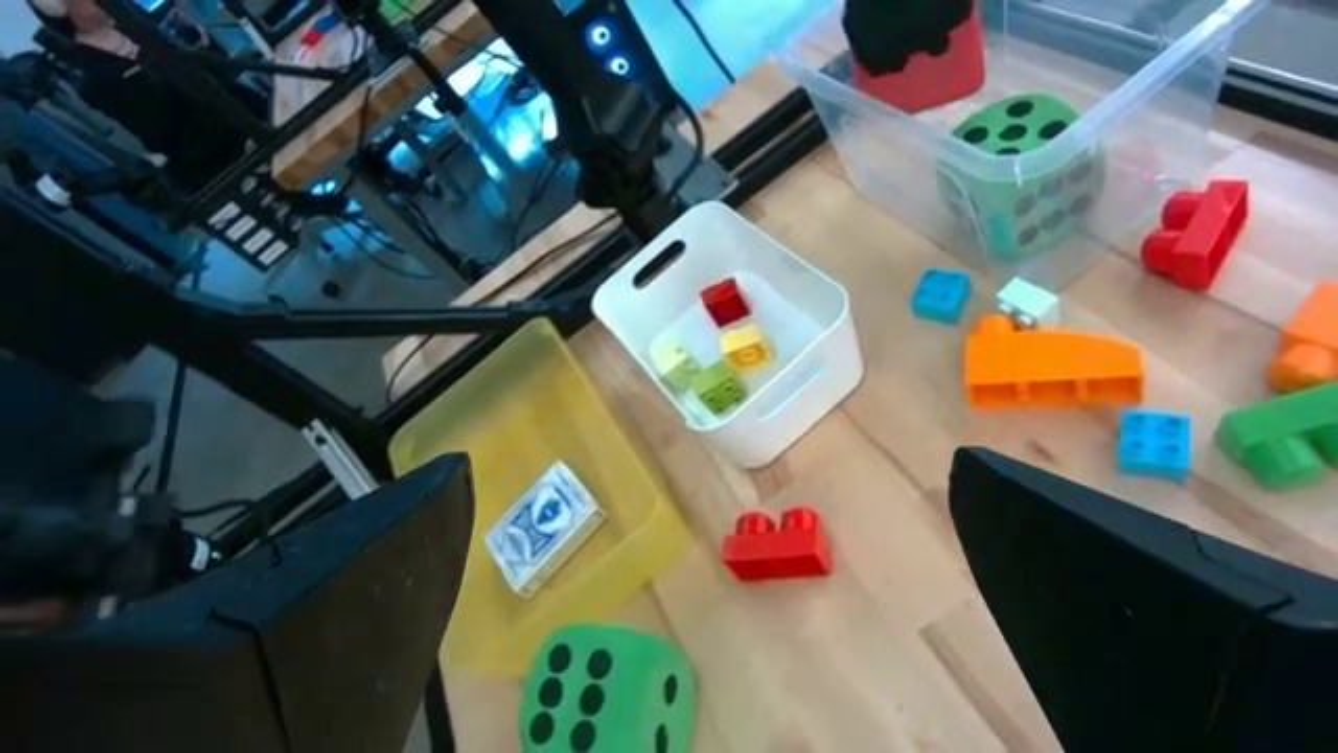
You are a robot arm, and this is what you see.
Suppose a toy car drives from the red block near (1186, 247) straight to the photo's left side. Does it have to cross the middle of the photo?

yes

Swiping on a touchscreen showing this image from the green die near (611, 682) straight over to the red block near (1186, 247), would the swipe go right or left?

right

